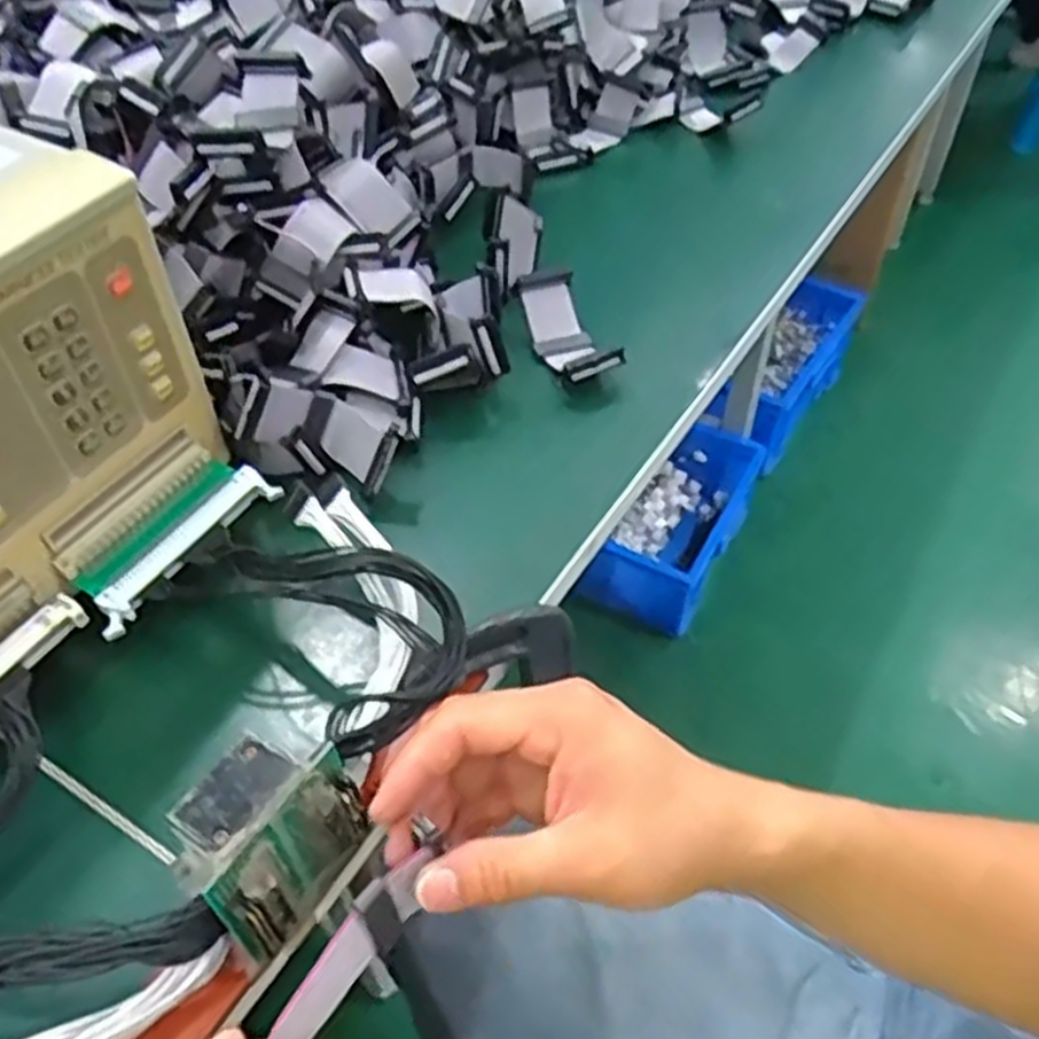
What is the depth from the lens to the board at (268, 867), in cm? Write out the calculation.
Opposite edges: (189, 891), (336, 750)
True size parallel to the image plane: about 7.5 cm
Apparent size = sqrt((336 - 189)^2 + (891 - 750)^2) = 204 px
Focal length: about 920 px
Distance = focal length * true size / apparent size = 920 * 7.5 / 204 = 33.8 cm
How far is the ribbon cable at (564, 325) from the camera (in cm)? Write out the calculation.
Opposite edges: (526, 275), (596, 376)
True size parallel to the image plane: about 7.8 cm
Apparent size = sqrt((596 - 526)^2 + (376 - 275)^2) = 123 px
Distance = focal length * true size / apparent size = 920 * 7.8 / 123 = 58.3 cm
